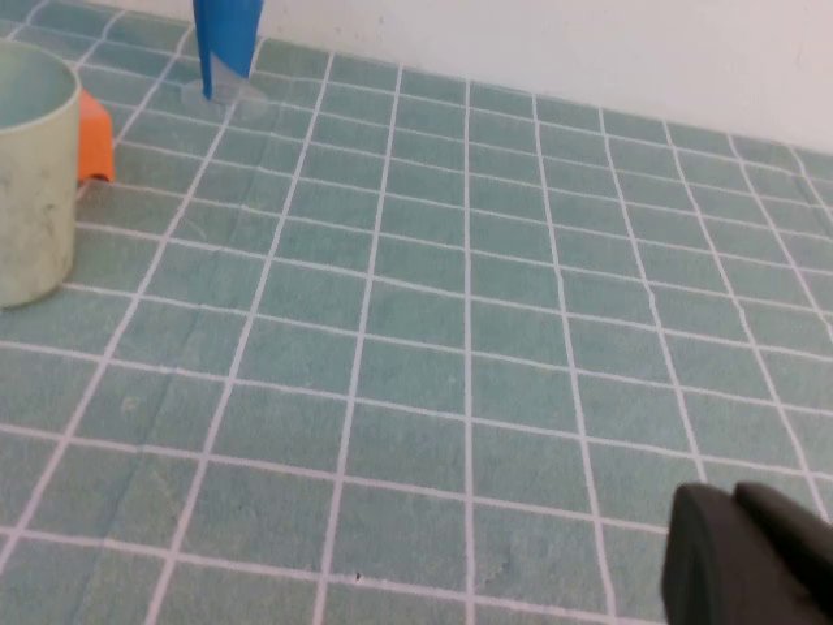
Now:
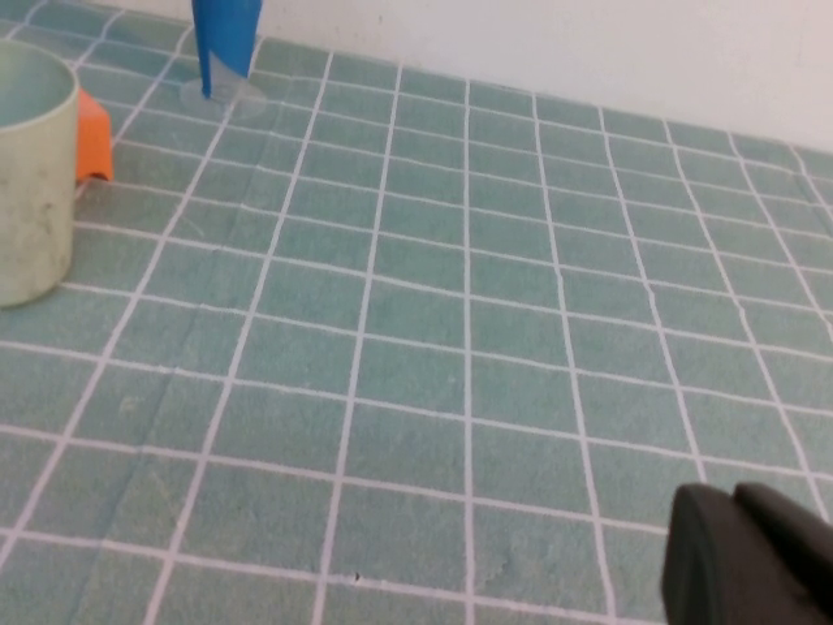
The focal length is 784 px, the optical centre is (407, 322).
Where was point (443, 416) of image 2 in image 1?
[443, 415]
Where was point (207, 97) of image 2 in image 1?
[208, 97]
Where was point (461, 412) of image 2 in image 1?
[461, 411]
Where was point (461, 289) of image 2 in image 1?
[461, 290]
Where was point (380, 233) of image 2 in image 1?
[381, 234]
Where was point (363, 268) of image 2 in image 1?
[364, 269]
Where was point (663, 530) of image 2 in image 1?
[663, 530]
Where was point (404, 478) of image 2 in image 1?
[404, 478]
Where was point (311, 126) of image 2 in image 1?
[312, 127]
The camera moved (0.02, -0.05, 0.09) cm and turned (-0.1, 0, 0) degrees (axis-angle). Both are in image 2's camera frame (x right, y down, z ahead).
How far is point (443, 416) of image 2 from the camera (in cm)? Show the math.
Match in image 1: (443, 415)
Lens distortion: small
Corrected for the turn = (443, 415) rotated by (0.1, 0, 0) degrees = (443, 414)
Disparity in y = 414 − 416 = -2 px, too small to triangulate
Depth by eye ≈ 33.3 cm
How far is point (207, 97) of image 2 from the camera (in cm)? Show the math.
Match in image 1: (208, 97)
Lens distortion: small
Corrected for the turn = (208, 97) rotated by (0.1, 0, 0) degrees = (208, 96)
Disparity in x = 208 − 207 = 1 px, too small to triangulate
Depth by eye ≈ 49.3 cm
